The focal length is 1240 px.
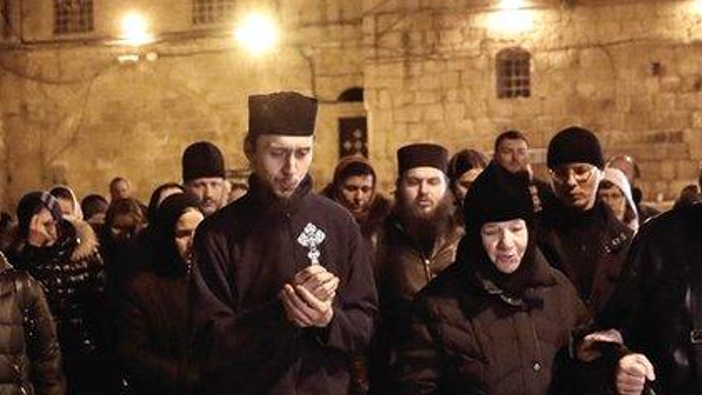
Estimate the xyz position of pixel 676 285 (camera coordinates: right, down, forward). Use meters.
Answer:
(0.98, 0.27, 3.76)

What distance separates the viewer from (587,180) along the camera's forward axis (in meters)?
5.84

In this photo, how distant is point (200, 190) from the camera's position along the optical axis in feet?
21.2

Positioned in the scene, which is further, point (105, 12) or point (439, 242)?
point (105, 12)

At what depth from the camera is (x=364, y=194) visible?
6840 mm

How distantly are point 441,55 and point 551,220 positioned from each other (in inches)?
944

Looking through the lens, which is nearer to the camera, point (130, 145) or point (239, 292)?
point (239, 292)

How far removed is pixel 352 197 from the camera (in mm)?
6826

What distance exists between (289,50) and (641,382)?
95.3ft

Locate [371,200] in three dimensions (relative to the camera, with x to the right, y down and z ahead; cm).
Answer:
(11, 2, 705)

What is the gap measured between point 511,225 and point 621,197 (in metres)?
3.54

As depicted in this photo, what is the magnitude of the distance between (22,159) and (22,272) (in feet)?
96.3

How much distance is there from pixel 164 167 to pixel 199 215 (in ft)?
92.3

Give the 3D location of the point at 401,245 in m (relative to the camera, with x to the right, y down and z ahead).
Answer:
(0.22, 0.21, 5.45)

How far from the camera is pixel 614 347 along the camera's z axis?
3.77m

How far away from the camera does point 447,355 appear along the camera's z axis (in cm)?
391

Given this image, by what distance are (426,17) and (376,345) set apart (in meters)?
25.4

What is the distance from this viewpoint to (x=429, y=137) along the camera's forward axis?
29933 mm

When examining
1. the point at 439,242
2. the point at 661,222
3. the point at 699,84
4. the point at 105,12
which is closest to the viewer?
the point at 661,222

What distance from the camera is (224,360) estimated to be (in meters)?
3.98

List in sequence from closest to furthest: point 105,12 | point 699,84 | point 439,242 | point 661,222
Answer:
point 661,222
point 439,242
point 699,84
point 105,12

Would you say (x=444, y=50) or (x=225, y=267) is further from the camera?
(x=444, y=50)

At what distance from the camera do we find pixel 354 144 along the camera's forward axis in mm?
32487
